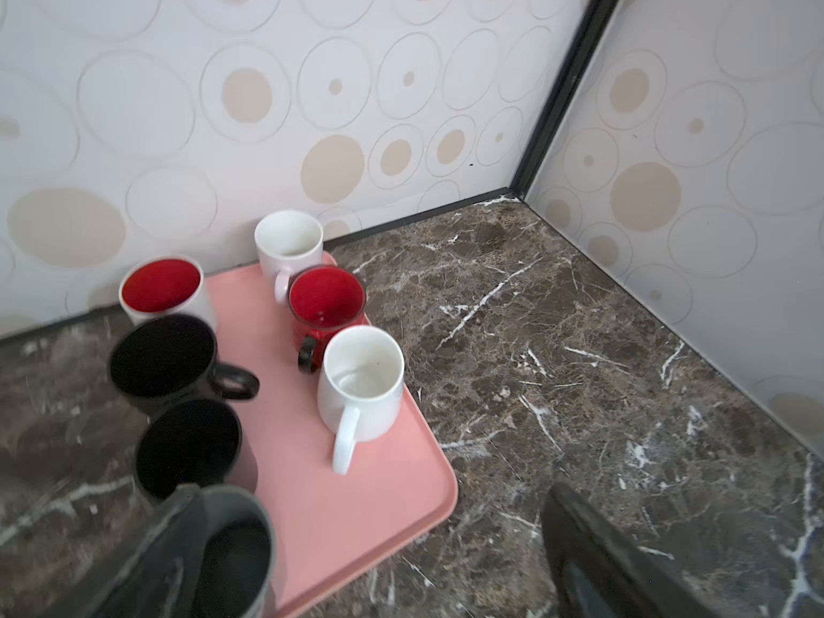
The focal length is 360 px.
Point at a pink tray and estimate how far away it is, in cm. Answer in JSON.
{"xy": [350, 518], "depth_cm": 34.8}
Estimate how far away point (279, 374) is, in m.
0.432
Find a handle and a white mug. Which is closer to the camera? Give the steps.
Handle: at (350, 418), depth ≈ 33.0 cm
White mug: at (364, 360), depth ≈ 39.4 cm
Compare the depths: 33.0 < 39.4
Closer: handle
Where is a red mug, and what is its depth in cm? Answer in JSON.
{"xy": [325, 293], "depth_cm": 43.6}
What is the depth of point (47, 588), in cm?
29.8
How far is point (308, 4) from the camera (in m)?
0.381
